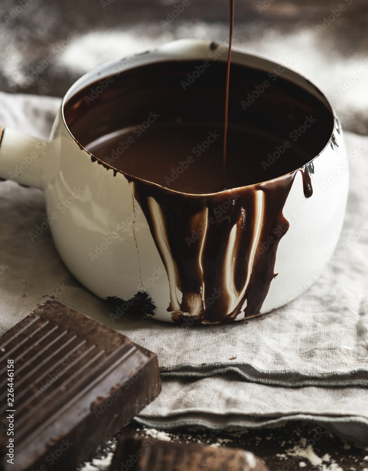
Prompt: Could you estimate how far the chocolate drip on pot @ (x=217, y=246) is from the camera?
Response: I'd estimate 40.6 centimetres.

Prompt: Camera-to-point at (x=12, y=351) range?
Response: About 39.0 centimetres from the camera.

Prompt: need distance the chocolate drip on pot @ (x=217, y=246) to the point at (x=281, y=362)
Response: 7.2 centimetres or so.

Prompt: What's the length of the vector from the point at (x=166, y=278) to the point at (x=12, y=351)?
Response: Roughly 8.3 centimetres.

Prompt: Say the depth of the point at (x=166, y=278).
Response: About 41.9 centimetres from the camera.

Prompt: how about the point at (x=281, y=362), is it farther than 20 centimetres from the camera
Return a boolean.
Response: true

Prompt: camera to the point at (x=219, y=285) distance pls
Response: Approximately 42.0 centimetres.

